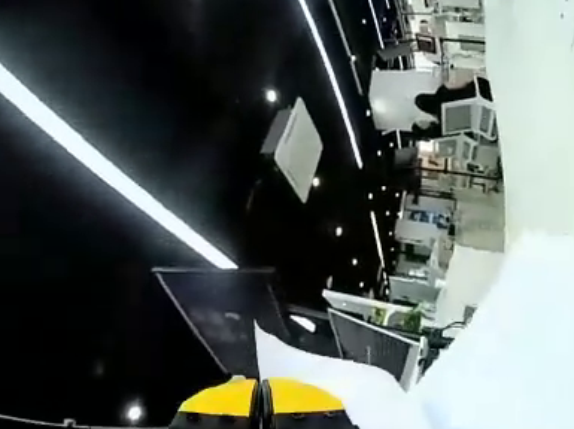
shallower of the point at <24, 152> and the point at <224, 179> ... The point at <24, 152>
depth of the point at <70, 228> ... 1.74 m
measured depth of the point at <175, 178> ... 2.49 m
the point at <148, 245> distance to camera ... 2.30 m
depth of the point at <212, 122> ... 2.76 m
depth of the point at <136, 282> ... 2.23 m
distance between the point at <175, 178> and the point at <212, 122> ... 0.65 m
